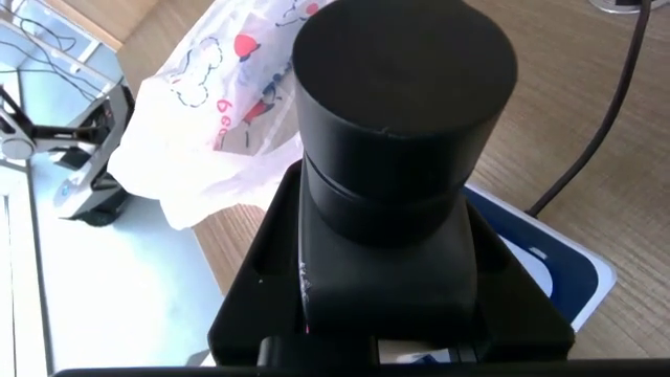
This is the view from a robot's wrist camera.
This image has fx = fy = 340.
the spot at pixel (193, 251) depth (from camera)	1.351 m
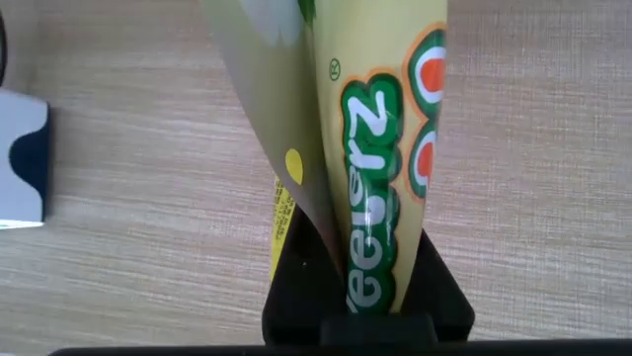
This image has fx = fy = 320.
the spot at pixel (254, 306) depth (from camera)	0.241 m
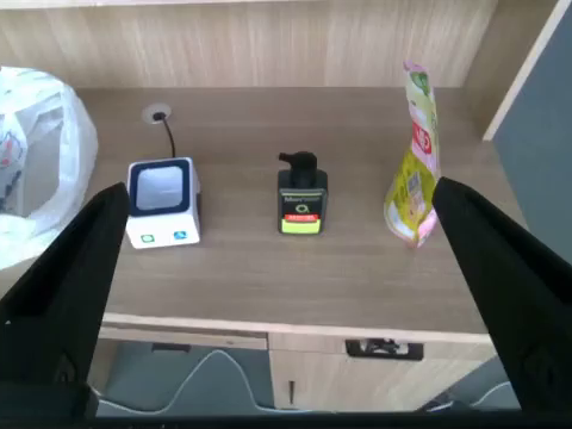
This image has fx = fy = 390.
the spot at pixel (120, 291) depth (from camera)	0.496 m
